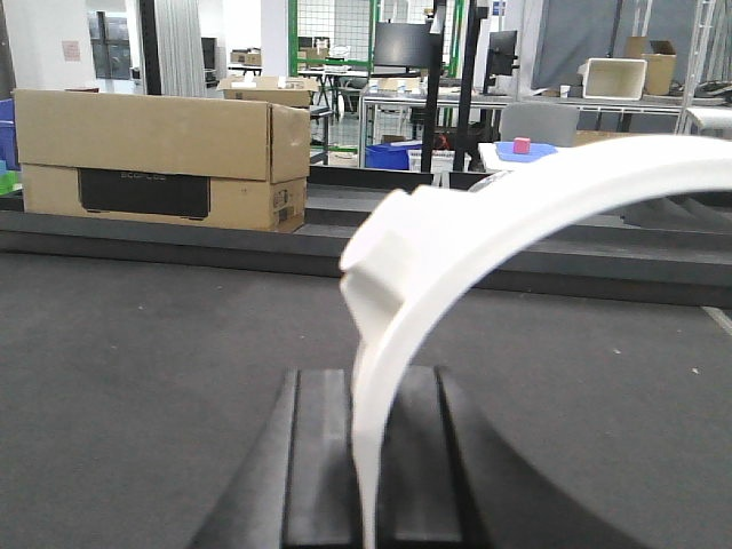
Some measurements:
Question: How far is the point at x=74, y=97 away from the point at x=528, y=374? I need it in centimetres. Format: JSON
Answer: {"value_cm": 86.1}

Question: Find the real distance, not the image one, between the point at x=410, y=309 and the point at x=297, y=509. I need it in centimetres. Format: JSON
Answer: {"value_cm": 3.1}

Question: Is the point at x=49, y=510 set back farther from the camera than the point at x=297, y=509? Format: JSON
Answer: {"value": true}

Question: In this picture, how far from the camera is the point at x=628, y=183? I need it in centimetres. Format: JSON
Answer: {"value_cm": 8.2}

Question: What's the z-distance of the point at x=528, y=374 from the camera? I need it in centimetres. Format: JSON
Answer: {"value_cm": 72.8}

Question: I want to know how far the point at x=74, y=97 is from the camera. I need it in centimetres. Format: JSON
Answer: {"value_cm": 97.5}

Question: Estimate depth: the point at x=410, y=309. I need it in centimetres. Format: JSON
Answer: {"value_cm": 8.5}

